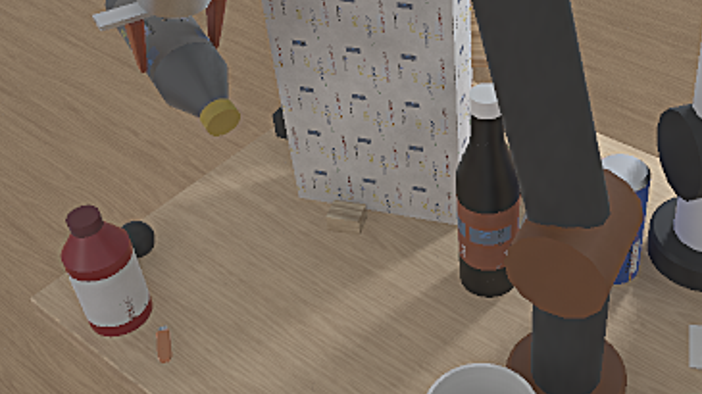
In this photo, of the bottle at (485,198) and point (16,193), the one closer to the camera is the bottle at (485,198).
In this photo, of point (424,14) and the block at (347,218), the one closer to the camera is point (424,14).
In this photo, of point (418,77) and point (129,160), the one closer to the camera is point (418,77).
